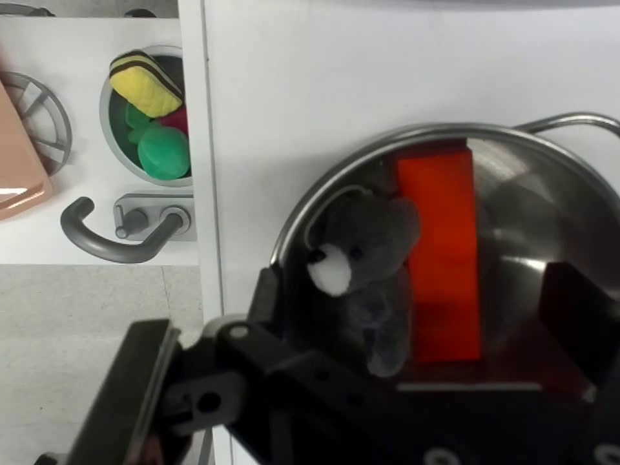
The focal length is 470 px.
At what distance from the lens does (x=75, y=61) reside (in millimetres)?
559

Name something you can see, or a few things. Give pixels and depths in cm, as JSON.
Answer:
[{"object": "grey bear", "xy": [376, 248], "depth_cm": 16.2}, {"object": "red block", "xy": [444, 258], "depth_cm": 18.1}]

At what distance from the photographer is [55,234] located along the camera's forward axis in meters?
0.631

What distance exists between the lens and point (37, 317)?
4.000 ft

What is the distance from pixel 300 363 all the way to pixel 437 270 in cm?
10.3

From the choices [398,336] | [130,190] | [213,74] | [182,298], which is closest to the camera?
[398,336]

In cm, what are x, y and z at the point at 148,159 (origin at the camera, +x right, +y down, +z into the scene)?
(-19.1, -8.7, 57.2)

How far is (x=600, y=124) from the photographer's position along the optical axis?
0.187 metres

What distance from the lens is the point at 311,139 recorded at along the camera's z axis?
0.197 metres

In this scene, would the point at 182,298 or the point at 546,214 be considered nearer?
the point at 546,214

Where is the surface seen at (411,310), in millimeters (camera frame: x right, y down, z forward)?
(39, 30, 181)

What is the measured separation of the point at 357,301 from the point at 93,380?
1.302 meters

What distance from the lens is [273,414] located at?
0.097 metres

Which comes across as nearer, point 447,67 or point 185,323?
point 447,67

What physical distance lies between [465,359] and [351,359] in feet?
0.162

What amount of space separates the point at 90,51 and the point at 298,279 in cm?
51.1

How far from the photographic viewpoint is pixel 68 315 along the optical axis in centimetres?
121.2

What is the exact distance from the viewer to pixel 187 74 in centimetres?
18.9
